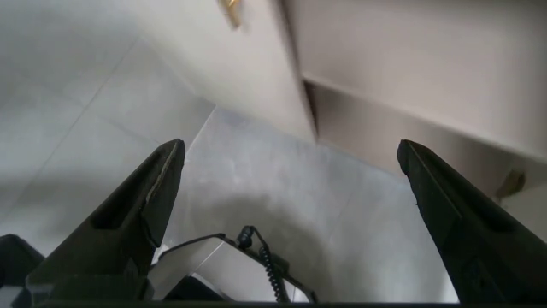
Looking at this photo, what's the depth of point column 121, row 76 in meters? Answer in JSON.
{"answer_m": 0.672}
Tell me how far into the scene point column 27, row 226 sits, measured from the camera. Use meters. Answer in JSON.
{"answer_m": 0.663}
Is distance camera to point column 86, row 91 smaller than 0.9 m? Answer in JSON.
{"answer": true}
which of point column 57, row 229 and point column 76, row 110 does the camera see from farther away
Answer in JSON.
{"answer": "point column 57, row 229"}
Out of point column 19, row 53 and point column 16, row 165, which is closer in? Answer in JSON.
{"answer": "point column 19, row 53"}
What's the spatial distance between point column 121, row 76 and point column 76, row 110 in meters? Answer in JSON.
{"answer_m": 0.127}
